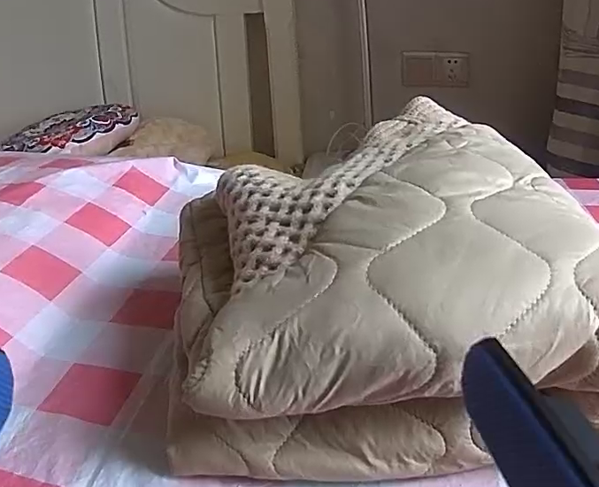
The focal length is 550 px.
**Question:** Which sits in front relative to the camera, point 40,234 or point 506,445? Format: JSON
**Answer:** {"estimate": "point 506,445"}

**Question:** How far do you reckon point 172,80 is from point 167,359? In inches, please. Format: JSON
**Answer:** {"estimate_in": 43.8}

**Question:** Estimate the distance between the camera and point 106,262. In inches, please. Format: JSON
**Answer:** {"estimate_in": 20.2}

